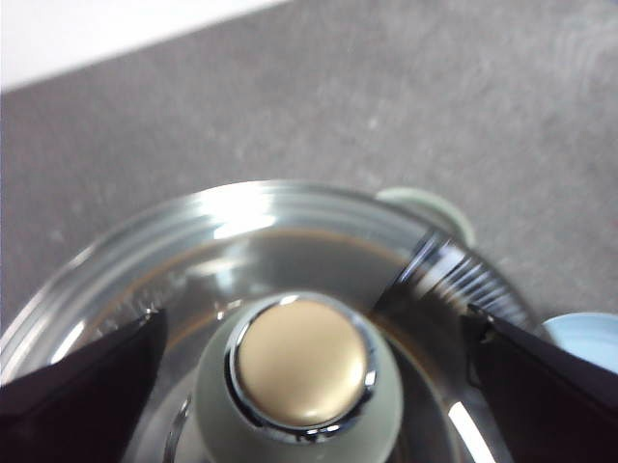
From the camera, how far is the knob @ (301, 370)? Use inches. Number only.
5.3
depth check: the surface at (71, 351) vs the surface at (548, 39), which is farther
surface at (548, 39)
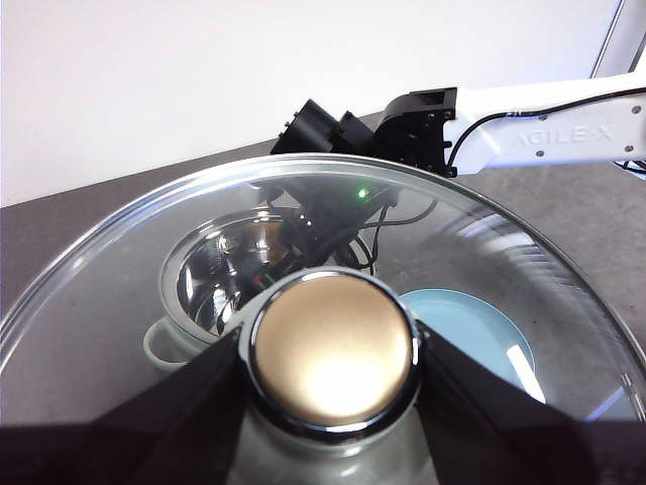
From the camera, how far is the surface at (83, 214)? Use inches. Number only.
31.0
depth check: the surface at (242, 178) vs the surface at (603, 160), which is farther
surface at (603, 160)
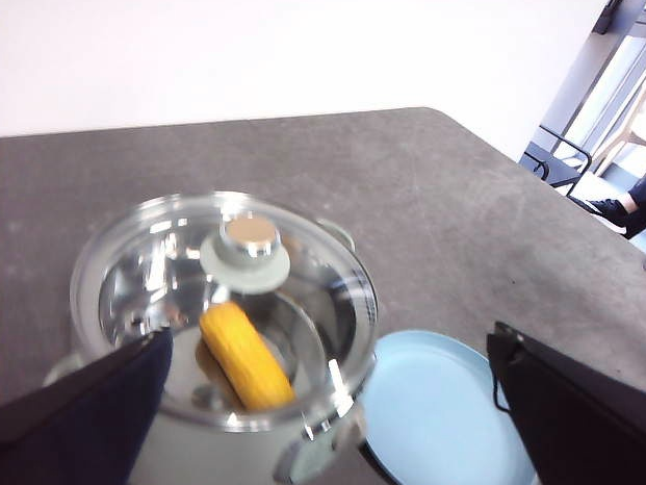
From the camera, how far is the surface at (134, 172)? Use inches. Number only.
27.3
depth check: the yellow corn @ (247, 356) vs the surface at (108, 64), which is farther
surface at (108, 64)
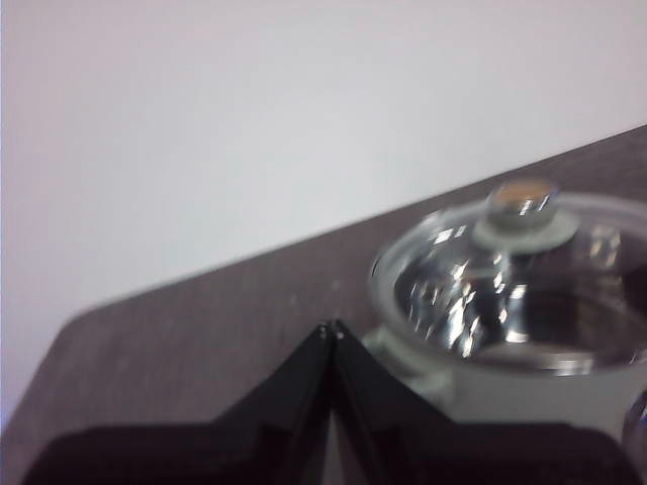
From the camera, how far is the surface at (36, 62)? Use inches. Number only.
24.9
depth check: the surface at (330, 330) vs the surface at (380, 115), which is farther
surface at (380, 115)
